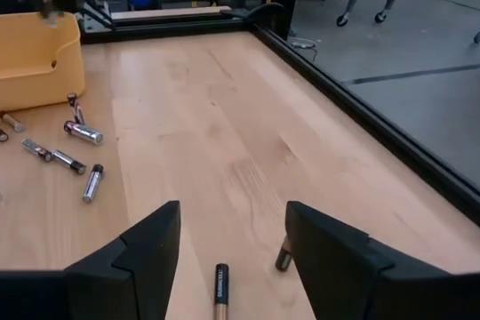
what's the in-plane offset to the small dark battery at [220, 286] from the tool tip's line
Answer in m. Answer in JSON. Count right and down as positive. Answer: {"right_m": -0.001, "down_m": 0.104}
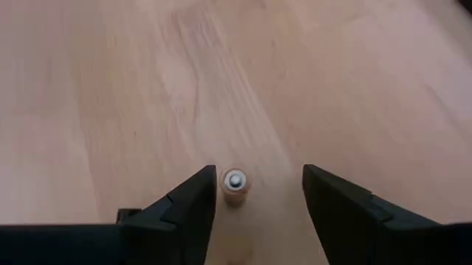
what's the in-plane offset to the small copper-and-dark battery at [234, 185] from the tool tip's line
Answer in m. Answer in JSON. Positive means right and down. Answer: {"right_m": -0.012, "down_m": 0.007}
